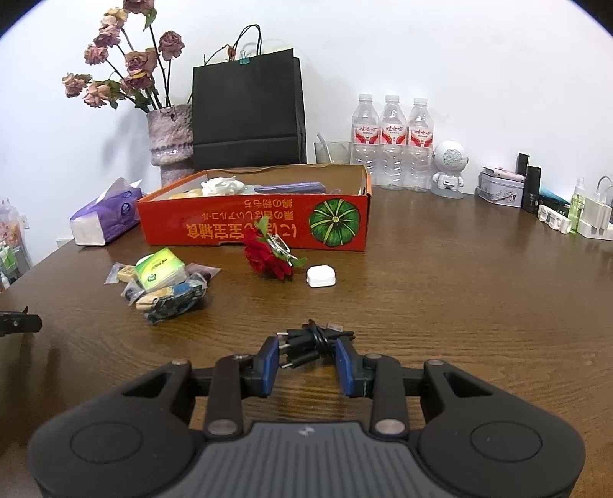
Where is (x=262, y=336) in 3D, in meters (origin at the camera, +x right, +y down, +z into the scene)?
(-0.036, 0.048, 0.222)

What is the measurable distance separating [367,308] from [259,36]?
0.68m

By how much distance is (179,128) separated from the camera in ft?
1.91

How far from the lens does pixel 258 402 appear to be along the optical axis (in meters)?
0.17

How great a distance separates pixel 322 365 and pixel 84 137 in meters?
1.15

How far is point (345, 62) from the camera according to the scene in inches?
21.18

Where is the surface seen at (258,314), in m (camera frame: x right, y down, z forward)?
(-0.043, 0.034, 0.246)

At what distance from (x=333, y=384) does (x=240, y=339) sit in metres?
0.08

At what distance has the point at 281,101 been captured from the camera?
0.52 metres

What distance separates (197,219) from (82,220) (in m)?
0.27

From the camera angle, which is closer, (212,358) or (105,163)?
(212,358)

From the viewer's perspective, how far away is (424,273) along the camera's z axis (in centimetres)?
29.5

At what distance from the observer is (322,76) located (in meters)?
0.57

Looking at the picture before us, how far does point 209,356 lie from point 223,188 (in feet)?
0.90

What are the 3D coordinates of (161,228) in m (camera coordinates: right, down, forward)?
(-0.212, -0.068, 0.373)

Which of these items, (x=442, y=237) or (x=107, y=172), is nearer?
(x=442, y=237)

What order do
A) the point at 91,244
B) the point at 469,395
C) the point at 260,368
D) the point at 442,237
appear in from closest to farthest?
the point at 469,395 < the point at 260,368 < the point at 442,237 < the point at 91,244

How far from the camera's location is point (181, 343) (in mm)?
214

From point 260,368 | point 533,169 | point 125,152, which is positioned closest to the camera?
point 260,368

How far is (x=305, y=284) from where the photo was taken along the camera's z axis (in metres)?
0.29

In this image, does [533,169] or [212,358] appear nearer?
[212,358]

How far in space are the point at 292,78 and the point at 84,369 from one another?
593 millimetres

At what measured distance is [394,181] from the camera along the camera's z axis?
0.64 metres
